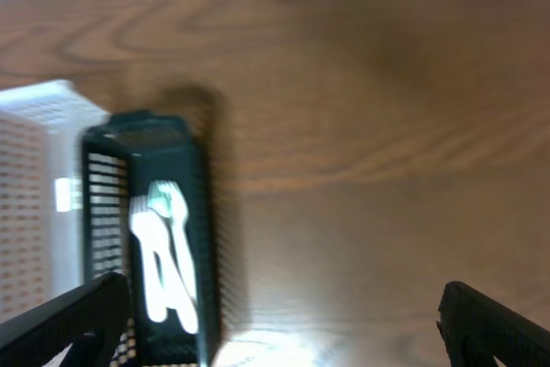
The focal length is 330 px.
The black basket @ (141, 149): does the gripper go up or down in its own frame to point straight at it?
In the tool frame, the vertical direction toward the black basket @ (141, 149) is down.
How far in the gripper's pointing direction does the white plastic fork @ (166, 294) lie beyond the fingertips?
23.8 cm.
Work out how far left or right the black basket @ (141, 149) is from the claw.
Just about 18.3 cm left.
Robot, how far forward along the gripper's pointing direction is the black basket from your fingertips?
32.8 cm from the fingertips.
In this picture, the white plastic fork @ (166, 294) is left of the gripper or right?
Easy: left.
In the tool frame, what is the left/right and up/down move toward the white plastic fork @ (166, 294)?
The gripper should go 14.3 cm left and 22.2 cm down.
